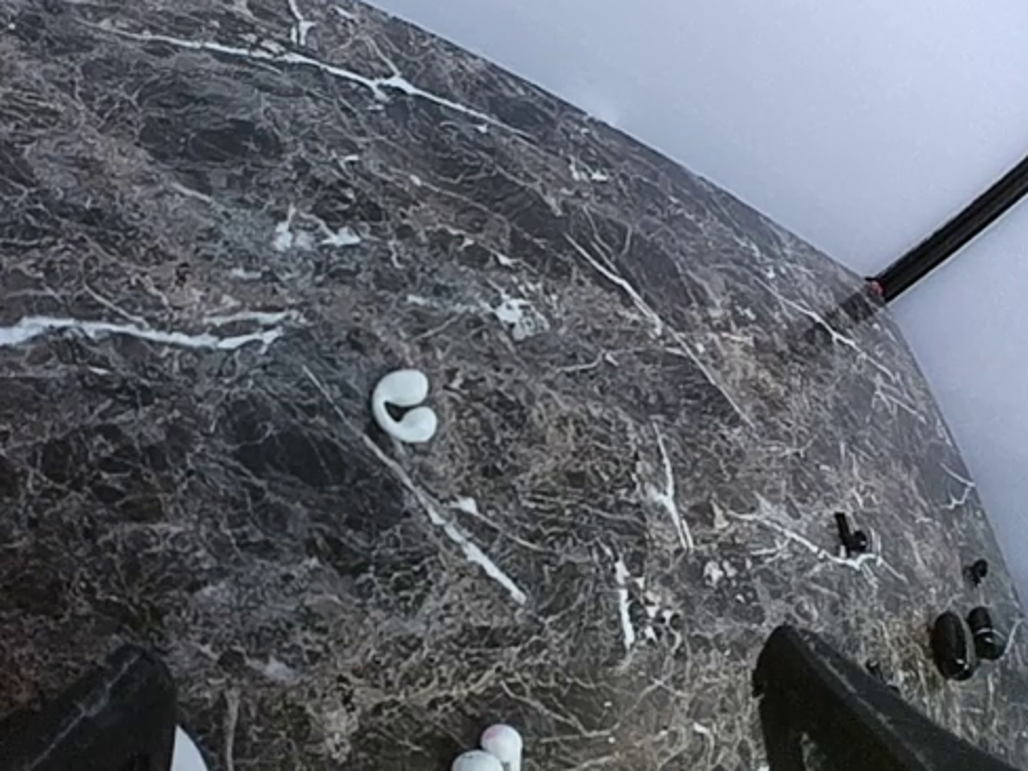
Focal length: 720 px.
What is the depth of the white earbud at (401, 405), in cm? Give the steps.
Actual size ~ 2.6 cm
Opposite edges: (394, 371), (410, 441)
Size in the image = sqrt((410 - 394)**2 + (441 - 371)**2) = 72 px
Depth = focal length * actual size / size in the image = 720 * 2.6 / 72 = 26.0 cm
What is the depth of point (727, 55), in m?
0.57
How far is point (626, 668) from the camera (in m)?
0.25
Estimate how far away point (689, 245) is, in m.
0.52
